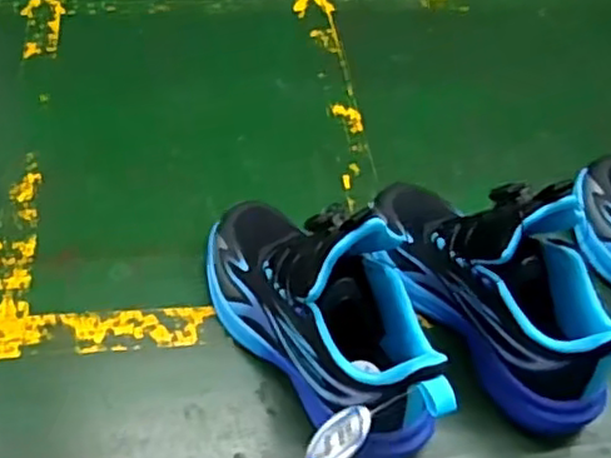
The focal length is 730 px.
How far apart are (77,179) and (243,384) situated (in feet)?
0.817

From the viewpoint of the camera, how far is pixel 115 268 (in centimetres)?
58.4

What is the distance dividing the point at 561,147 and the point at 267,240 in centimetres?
36.1

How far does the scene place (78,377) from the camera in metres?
0.518

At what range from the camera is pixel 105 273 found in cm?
57.9

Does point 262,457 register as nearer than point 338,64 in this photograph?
Yes

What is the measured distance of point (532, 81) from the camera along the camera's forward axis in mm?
813

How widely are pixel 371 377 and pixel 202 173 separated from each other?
0.279m

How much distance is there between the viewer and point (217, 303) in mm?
559

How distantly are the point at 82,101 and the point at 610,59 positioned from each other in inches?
23.40

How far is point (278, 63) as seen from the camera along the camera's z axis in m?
0.774

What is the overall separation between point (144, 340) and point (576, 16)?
0.672 metres

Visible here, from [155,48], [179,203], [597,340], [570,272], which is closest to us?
[597,340]

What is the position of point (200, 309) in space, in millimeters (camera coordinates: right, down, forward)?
(-83, 63, 565)

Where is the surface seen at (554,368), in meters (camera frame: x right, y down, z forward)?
(0.163, 0.092, 0.494)

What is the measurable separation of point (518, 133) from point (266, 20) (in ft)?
0.994

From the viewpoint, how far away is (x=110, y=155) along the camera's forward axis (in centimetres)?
65.8

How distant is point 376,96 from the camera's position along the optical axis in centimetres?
76.3

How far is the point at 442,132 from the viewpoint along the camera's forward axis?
746 mm

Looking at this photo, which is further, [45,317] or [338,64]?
[338,64]

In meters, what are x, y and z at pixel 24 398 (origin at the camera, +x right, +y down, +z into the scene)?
(-0.199, 0.120, 0.501)

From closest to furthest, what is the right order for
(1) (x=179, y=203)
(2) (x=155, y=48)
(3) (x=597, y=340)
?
(3) (x=597, y=340)
(1) (x=179, y=203)
(2) (x=155, y=48)

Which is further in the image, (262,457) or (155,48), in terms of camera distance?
(155,48)
